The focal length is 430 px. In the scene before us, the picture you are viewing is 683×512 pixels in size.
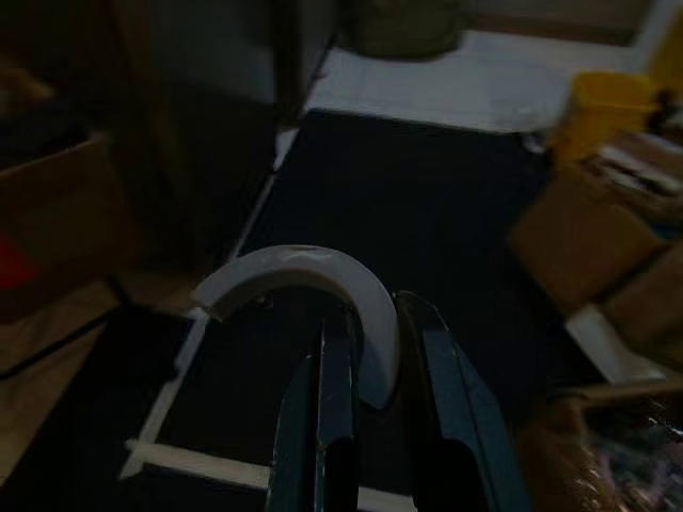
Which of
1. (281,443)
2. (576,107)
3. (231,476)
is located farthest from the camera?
(576,107)

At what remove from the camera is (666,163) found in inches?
31.85

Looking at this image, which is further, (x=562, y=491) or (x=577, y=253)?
(x=577, y=253)

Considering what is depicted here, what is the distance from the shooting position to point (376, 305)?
0.323ft

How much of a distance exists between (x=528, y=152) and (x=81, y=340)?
4.352 feet

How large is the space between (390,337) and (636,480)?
1.611 ft

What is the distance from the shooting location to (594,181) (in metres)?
0.871

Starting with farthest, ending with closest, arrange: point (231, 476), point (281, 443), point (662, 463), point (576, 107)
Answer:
point (576, 107) > point (231, 476) > point (662, 463) > point (281, 443)

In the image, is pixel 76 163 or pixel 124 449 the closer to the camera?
pixel 76 163

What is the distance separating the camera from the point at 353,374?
77 millimetres

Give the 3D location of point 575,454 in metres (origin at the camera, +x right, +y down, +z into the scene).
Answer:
(0.253, 0.221, 0.469)

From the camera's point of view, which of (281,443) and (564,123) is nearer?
(281,443)

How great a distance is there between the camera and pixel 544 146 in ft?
4.585

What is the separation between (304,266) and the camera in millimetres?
104

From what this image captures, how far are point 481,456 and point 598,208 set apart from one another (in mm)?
938

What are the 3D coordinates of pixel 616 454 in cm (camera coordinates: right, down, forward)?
(28.8, 21.5, 45.5)

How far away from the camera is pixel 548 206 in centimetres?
95.2

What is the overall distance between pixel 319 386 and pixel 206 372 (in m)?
0.884

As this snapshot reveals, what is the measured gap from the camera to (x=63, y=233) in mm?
494

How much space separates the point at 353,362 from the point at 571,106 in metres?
1.415

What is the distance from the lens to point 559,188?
933 millimetres

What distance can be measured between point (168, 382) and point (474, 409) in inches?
35.86

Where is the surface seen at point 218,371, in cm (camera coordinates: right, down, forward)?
(-25.1, 24.8, 88.7)
